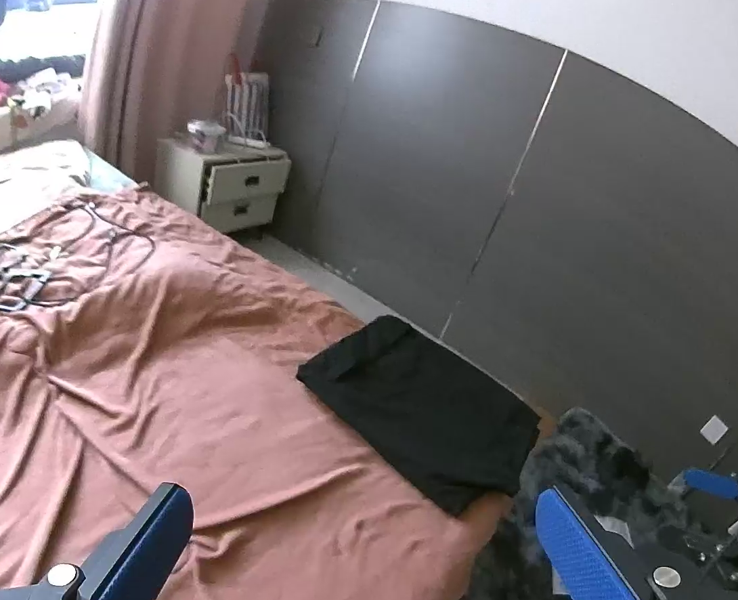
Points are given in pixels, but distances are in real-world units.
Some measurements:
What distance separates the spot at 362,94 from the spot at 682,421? Approx. 62.8 in.
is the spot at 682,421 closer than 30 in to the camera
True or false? False.
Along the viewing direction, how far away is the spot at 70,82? Approx. 44.8 in.
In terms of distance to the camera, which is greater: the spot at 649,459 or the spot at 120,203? The spot at 649,459.
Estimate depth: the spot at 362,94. Approx. 55.5 in.
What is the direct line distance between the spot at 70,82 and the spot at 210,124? Approx. 25.1 in.
